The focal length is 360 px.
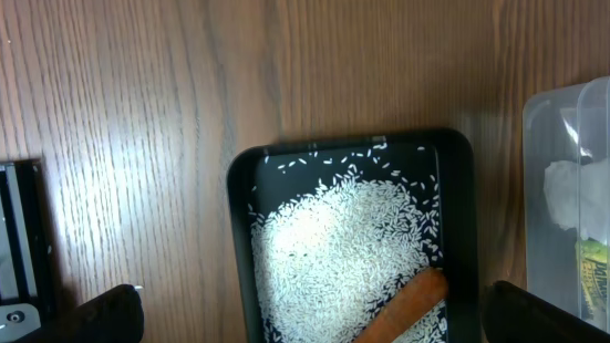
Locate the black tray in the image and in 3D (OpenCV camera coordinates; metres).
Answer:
[238,252], at (-0.055, 0.067, 0.298)

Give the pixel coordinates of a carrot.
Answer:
(390, 319)

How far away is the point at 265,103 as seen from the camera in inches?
11.58

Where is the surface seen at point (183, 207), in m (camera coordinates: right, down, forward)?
(-0.100, 0.030, 0.297)

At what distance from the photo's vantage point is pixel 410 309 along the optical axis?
298mm

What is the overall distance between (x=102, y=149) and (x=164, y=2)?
0.410ft

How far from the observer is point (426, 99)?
0.307 m

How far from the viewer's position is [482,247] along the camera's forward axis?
325 mm

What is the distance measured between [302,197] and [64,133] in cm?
19.5

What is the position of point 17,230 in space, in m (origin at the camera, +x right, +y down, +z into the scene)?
(-0.214, 0.044, 0.266)

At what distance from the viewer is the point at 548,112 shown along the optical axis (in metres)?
0.299

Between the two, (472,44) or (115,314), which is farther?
(472,44)

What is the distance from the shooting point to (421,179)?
311 mm

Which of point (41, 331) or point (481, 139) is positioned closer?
point (41, 331)

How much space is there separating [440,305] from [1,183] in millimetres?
368

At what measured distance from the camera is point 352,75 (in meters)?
0.299

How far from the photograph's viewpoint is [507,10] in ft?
1.004

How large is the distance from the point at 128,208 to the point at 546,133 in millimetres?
355

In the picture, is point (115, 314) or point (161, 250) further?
point (161, 250)
